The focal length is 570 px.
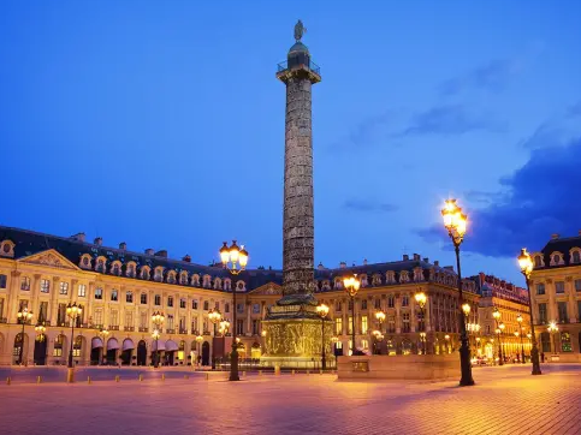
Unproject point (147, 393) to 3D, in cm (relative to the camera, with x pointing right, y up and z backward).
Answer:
(-419, -516, -1661)

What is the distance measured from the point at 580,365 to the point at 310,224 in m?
21.9

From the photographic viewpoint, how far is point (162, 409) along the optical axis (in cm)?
1191

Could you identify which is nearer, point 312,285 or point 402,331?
point 312,285

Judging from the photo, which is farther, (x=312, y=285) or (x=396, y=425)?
(x=312, y=285)

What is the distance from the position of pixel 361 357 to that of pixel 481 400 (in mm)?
10336

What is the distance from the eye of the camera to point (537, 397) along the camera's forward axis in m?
13.6

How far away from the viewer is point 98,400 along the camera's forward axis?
14.1 m

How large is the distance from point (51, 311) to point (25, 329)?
3778 millimetres

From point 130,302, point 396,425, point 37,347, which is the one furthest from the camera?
point 130,302

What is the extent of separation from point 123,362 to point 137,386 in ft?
175

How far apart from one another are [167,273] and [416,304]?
34.1m

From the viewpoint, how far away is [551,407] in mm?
11141

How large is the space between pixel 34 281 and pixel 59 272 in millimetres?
3022

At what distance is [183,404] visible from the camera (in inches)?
514

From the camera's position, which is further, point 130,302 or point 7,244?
point 130,302

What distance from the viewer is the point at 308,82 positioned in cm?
4223

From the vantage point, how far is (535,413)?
10171 mm

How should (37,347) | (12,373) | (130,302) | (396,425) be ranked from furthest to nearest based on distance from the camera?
1. (130,302)
2. (37,347)
3. (12,373)
4. (396,425)

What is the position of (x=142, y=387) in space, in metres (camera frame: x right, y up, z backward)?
(-5.16, -5.94, -19.81)

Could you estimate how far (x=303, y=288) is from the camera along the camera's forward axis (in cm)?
3852

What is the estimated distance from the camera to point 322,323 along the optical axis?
124 ft

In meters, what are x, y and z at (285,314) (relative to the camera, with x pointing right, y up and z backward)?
(-0.32, -6.47, -37.83)
